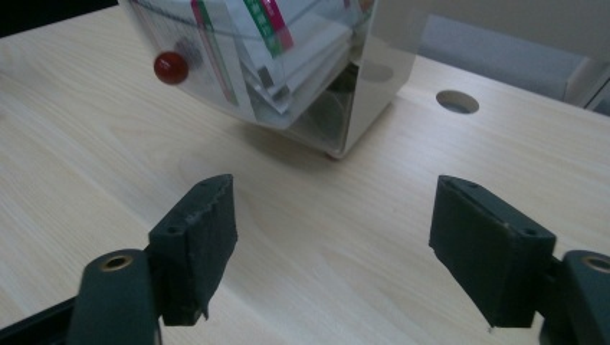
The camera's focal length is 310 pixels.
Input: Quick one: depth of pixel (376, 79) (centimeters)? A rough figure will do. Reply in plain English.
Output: About 24 cm from the camera.
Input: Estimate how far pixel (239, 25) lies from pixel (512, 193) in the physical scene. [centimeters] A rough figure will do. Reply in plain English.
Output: About 27 cm, straight-line.
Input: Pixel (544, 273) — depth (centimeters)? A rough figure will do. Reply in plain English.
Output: The camera is 7 cm from pixel (544, 273).
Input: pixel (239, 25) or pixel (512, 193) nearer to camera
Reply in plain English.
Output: Should be pixel (239, 25).
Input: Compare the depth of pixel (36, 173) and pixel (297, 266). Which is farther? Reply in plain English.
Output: Pixel (36, 173) is the more distant one.
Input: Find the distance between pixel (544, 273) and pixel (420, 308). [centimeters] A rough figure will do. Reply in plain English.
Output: Estimated: 15 cm.
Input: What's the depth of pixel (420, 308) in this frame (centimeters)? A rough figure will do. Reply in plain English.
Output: 20 cm.
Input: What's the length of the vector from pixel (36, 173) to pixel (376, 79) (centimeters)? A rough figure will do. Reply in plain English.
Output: ~29 cm
